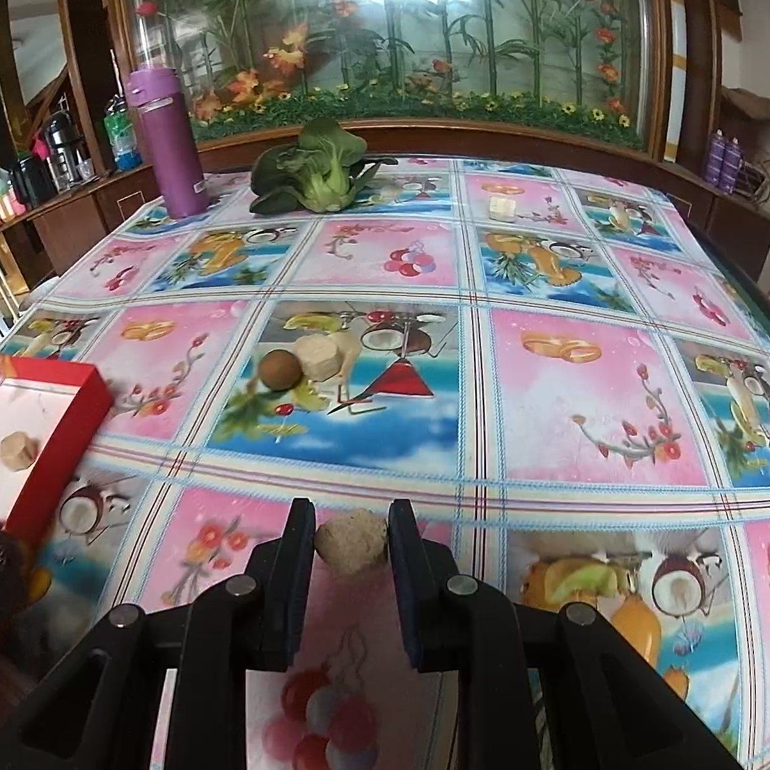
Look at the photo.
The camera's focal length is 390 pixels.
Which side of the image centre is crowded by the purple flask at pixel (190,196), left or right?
left
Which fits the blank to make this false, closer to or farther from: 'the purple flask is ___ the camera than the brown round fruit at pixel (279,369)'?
closer to
